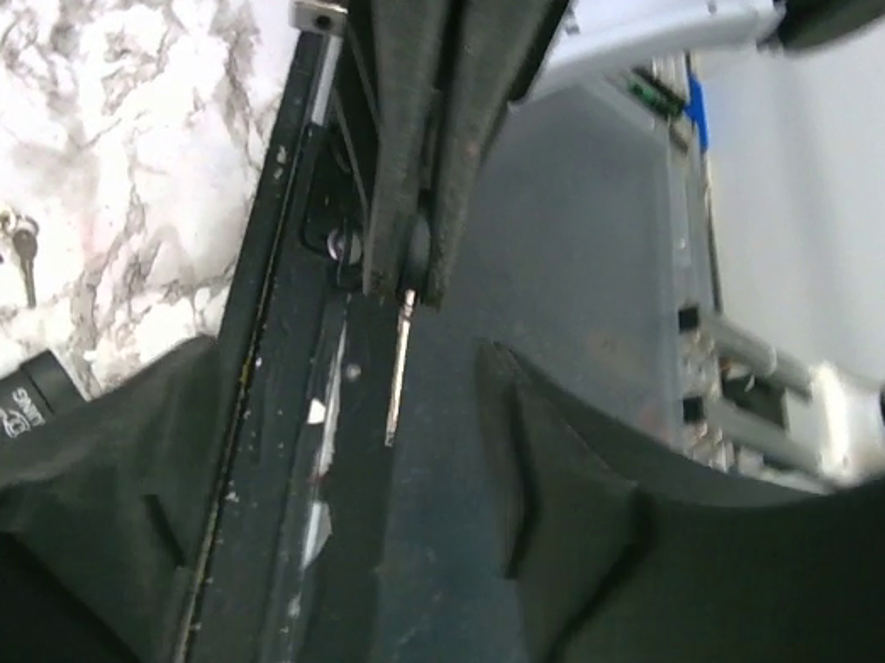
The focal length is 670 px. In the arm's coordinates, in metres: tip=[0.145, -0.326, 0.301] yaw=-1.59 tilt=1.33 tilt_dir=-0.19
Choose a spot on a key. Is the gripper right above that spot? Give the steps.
Key: pixel (411, 295)
Where the gripper would land: (65, 472)
Offset right in the image: about 0.016 m
Offset up in the image: about 0.016 m
Image right, in the arm's axes = (cos(yaw), sin(yaw)) = (cos(-1.59), sin(-1.59)) = (-0.019, -1.000)
Image up, in the arm's axes = (-sin(yaw), cos(yaw)) = (1.000, -0.019)
Move = offset right * image right + offset up * image up = 0.016 * (-0.019, -1.000) + 0.016 * (1.000, -0.019) = (0.016, -0.016) m
Goal = tip + move = (0.145, -0.326) + (0.016, -0.016) = (0.161, -0.342) m
Length of the move = sqrt(0.016^2 + (-0.016)^2) = 0.023 m
Lined up (within 0.02 m)? 0.023 >= 0.02, so no
